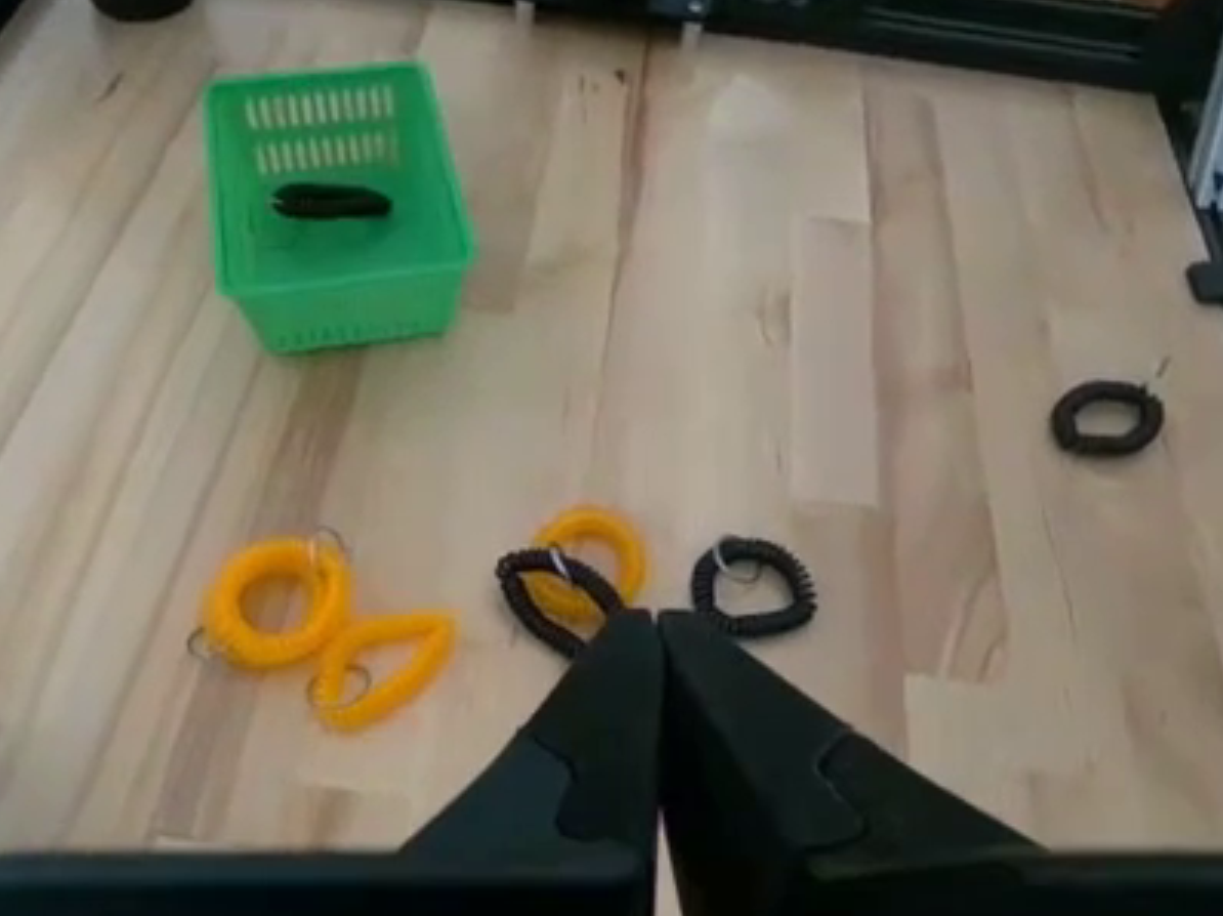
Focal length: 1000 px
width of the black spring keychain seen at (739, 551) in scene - 51mm
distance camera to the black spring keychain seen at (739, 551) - 428mm
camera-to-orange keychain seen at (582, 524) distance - 429mm
